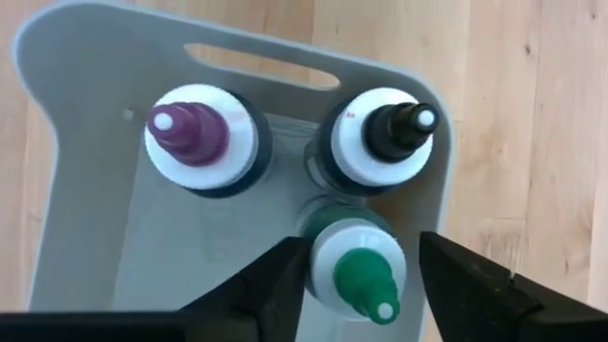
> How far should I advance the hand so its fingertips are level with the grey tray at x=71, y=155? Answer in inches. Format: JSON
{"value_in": 1.0}
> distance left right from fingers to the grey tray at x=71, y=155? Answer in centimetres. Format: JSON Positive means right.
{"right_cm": -10.8}
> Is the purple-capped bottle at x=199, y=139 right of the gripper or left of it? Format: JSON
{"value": "left"}
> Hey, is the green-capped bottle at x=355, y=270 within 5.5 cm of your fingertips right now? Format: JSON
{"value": true}
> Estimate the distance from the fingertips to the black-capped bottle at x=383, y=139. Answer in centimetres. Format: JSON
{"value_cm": 4.2}
